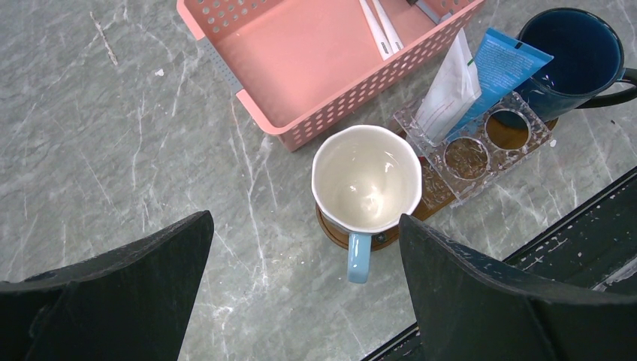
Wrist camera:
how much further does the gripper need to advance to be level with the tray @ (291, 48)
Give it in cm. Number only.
32.8
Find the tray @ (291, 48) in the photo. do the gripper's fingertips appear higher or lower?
lower
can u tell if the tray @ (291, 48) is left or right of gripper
left
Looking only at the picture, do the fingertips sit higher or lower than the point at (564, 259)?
higher
